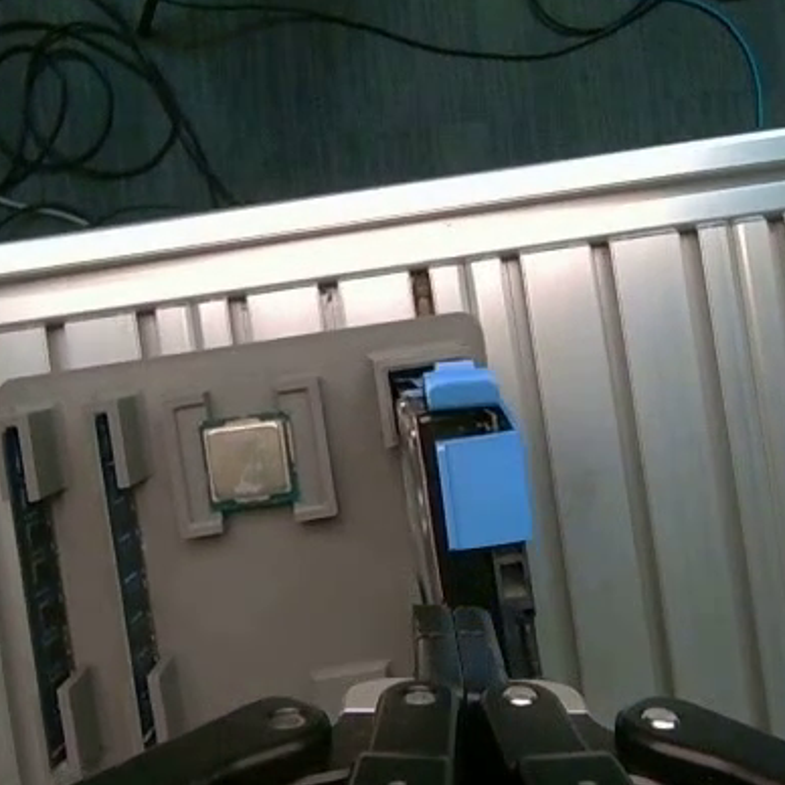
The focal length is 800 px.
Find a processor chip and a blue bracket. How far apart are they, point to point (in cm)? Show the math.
Processor chip: at (247, 452), depth ≈ 32.5 cm
Blue bracket: at (480, 468), depth ≈ 18.8 cm
Offset across the image ≈ 8.3 cm
Depth offset = 32.5 - 18.8 = 13.7 cm
Total distance = √(offset across the image² + depth offset²) = √(8.3² + 13.7²) = 16.0 cm
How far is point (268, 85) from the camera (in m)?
1.194
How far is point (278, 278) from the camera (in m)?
0.348
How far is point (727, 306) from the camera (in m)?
0.352
